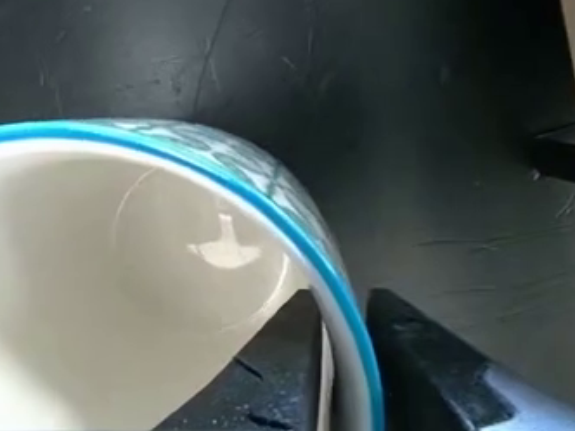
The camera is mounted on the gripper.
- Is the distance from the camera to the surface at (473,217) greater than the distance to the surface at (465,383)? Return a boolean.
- true
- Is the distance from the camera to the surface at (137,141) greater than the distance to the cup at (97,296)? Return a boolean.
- false
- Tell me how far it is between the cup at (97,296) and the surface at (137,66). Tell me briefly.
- The estimated distance from the surface at (137,66) to the cup at (97,296) is 69 mm.
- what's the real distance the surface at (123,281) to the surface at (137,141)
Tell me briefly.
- distance from the surface at (123,281) to the surface at (137,141) is roughly 87 mm
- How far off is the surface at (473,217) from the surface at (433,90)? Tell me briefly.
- Going straight from the surface at (433,90) to the surface at (473,217) covers 42 mm.
